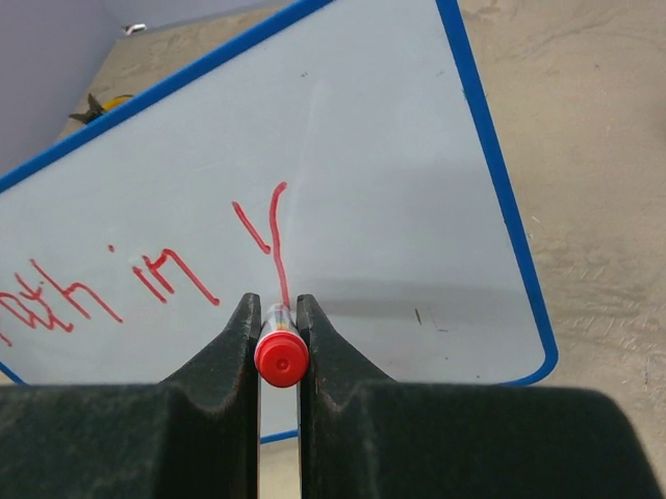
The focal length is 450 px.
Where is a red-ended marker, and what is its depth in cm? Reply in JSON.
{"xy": [281, 348], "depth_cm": 9.9}
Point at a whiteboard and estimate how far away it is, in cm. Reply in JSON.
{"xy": [303, 163], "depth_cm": 17.7}
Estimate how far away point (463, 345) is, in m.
0.21
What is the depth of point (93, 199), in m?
0.19
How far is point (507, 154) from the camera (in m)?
0.32
